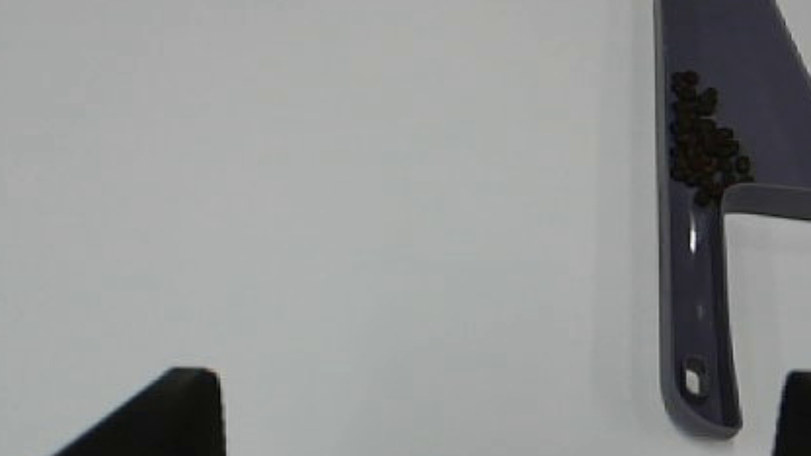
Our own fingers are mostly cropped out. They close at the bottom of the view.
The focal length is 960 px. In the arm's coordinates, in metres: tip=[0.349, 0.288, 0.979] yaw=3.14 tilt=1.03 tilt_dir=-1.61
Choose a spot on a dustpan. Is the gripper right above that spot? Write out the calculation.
Dustpan: pixel (749, 112)
Spot straight below the gripper: below the image
Offset right in the image ≈ 0.161 m
Offset up in the image ≈ 0.311 m
Image right, in the arm's axes = (cos(yaw), sin(yaw)) = (cos(3.14), sin(3.14)) = (-1.000, 0.002)
Image up, in the arm's axes = (-sin(yaw), cos(yaw)) = (-0.002, -1.000)
Move = offset right × image right + offset up × image up = 0.161 × (-1.000, 0.002) + 0.311 × (-0.002, -1.000) = (-0.162, -0.311) m
Goal = tip + move = (0.349, 0.288) + (-0.162, -0.311) = (0.187, -0.023) m
Distance to move = √((-0.162)² + (-0.311)²) = 0.351 m
Lined up (within 0.02 m)? 0.351 ≥ 0.02, so no
